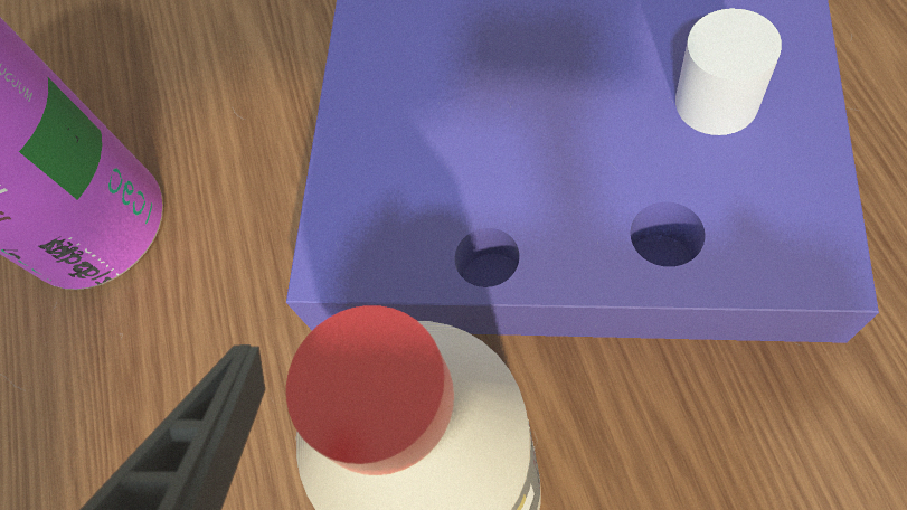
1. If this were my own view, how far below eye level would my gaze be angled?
64°
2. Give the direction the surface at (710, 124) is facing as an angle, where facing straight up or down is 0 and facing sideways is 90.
90°
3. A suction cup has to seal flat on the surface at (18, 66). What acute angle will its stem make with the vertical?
90°
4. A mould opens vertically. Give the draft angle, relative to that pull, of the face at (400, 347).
90°
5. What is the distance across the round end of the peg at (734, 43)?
1.2 inches
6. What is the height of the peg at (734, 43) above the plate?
1.3 inches
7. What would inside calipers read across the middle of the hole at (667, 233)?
1.0 inches
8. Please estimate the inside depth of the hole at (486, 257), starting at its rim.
0.9 inches
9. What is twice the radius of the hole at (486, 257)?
0.9 inches
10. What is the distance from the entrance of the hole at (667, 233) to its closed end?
1.1 inches
